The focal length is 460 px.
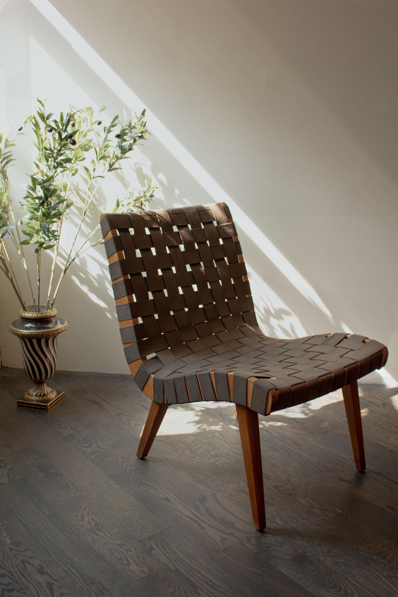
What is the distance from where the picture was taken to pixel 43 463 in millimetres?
1592

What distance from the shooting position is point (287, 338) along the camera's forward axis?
2.33m

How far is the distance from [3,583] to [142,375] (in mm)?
649

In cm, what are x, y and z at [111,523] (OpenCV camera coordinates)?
(-25, 64, 130)

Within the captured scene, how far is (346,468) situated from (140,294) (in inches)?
36.1

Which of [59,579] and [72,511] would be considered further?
[72,511]

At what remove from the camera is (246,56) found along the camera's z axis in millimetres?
2061

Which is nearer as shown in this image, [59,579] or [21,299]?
[59,579]

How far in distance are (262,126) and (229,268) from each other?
0.75 meters

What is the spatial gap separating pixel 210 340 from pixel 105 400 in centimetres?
71

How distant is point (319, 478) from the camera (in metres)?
1.51

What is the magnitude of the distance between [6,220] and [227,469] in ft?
4.47

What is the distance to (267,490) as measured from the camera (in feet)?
4.76

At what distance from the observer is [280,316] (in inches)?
90.2

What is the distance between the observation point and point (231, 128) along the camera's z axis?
7.02 feet

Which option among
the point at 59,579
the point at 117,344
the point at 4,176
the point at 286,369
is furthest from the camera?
the point at 117,344

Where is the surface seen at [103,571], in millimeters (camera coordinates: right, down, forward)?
(-236, 672, 1131)

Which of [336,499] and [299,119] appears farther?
[299,119]

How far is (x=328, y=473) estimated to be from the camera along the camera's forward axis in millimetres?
1533

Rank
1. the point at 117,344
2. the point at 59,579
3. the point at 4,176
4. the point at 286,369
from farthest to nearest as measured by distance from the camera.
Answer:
the point at 117,344, the point at 4,176, the point at 286,369, the point at 59,579

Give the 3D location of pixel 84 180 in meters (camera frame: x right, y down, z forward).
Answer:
(-0.55, -0.57, 2.20)

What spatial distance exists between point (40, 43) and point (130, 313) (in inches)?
57.4

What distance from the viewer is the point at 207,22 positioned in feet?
6.72
